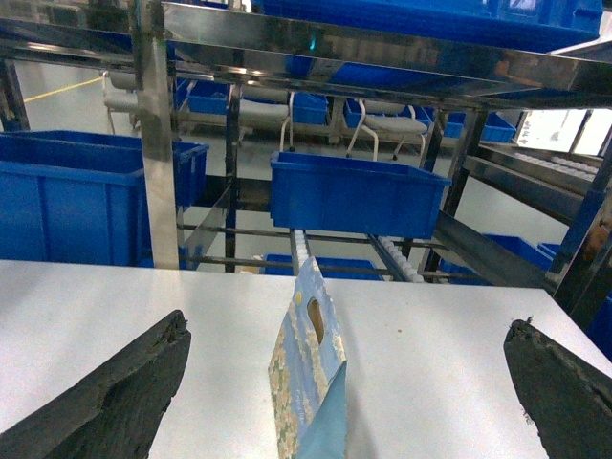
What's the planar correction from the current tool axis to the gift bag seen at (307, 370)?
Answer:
1.6 cm left, 17.6 cm down
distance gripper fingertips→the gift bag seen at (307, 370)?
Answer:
~22.4 cm
